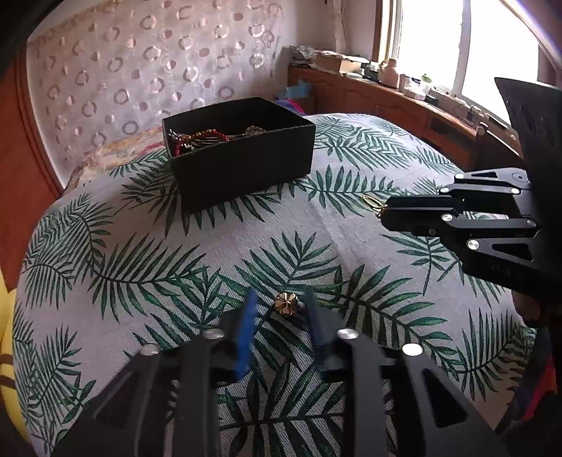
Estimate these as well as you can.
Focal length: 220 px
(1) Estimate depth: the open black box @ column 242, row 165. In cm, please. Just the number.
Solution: 17
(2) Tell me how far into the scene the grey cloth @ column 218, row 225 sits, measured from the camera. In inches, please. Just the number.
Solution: 7
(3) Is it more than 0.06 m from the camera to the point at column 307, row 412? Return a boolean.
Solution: True
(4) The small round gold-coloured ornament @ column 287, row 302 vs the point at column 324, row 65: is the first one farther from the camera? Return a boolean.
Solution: False
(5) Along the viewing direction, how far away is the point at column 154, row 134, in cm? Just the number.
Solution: 101
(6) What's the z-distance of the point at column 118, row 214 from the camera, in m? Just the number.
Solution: 0.18
